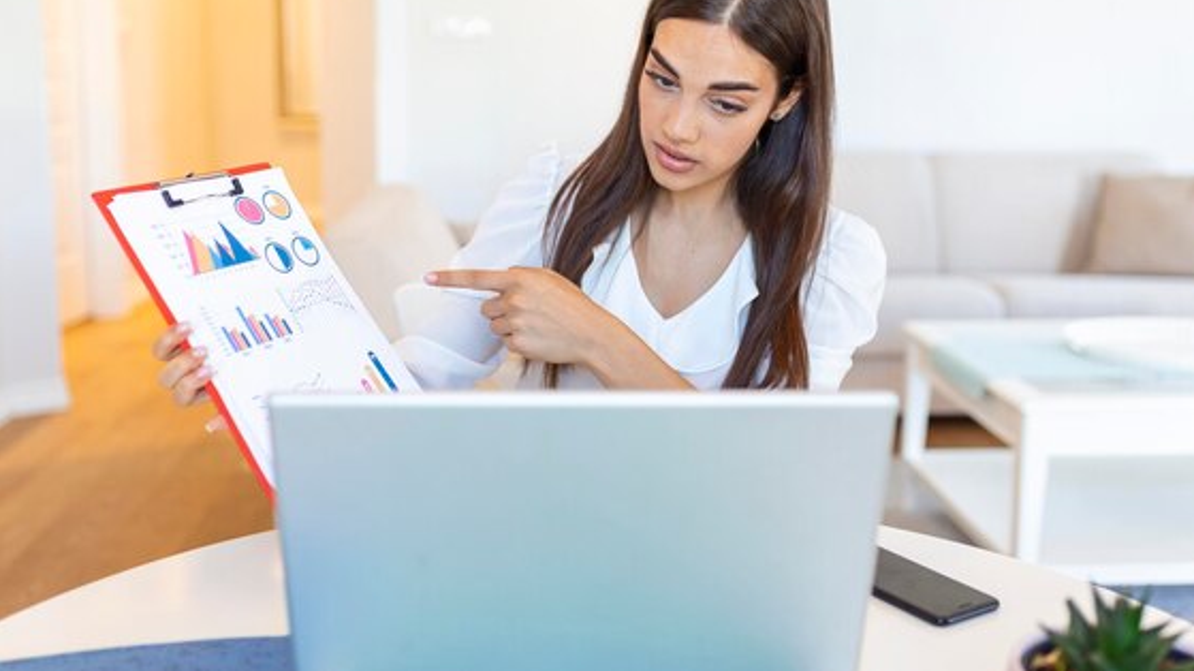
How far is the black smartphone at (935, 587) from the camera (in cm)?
91.8
